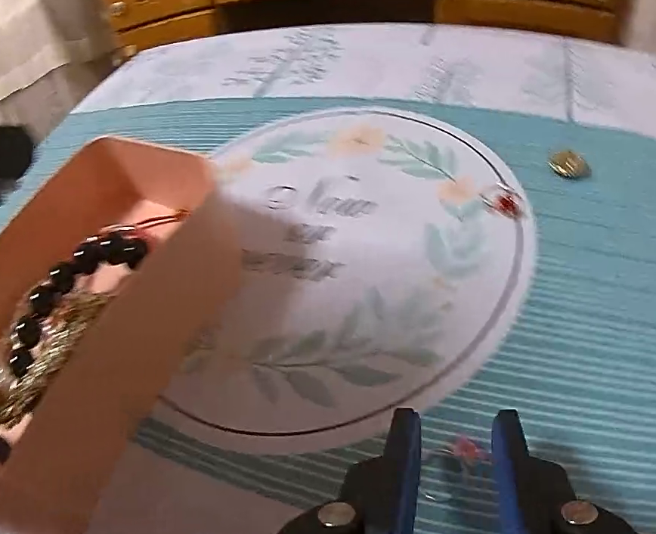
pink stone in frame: 1
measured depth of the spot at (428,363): 7.1 inches
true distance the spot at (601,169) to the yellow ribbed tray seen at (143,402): Not visible
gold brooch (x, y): (570,165)
